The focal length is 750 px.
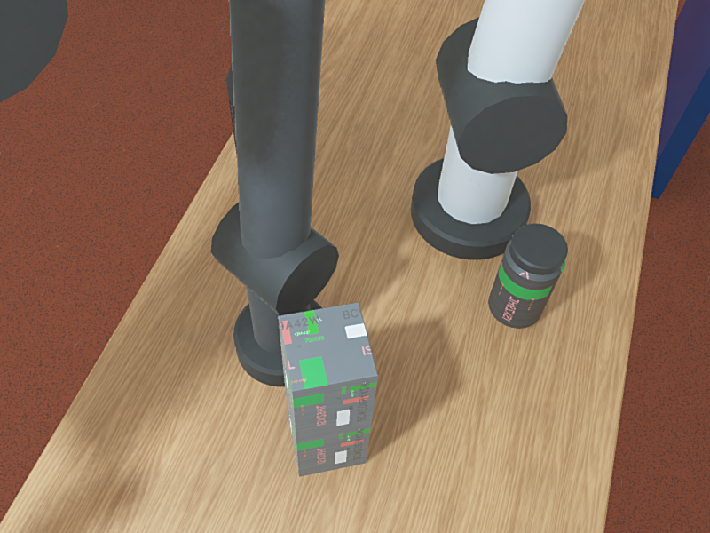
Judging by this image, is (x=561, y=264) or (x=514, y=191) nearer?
(x=561, y=264)

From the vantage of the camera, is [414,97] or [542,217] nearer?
[542,217]

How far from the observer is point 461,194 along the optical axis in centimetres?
83.1

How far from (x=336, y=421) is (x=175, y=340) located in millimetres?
255

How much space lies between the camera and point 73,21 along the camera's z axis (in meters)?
2.449

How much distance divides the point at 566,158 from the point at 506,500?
1.527ft

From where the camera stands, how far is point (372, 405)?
0.619 metres

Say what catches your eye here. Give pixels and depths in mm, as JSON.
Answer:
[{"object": "jar", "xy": [527, 275], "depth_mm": 743}, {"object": "box", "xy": [328, 386], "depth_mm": 570}]

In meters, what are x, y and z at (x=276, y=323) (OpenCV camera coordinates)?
(-0.075, 0.054, 0.709)

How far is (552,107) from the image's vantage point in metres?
0.696

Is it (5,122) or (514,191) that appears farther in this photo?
(5,122)

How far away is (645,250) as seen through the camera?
2.009 metres

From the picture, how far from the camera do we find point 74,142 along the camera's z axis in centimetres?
215.1

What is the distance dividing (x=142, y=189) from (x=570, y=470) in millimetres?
1602

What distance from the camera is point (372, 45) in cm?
108.6

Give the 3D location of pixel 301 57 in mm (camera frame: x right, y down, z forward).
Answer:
(-34, -131, 467)

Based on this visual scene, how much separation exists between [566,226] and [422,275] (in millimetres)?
196

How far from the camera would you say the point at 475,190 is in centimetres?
81.8
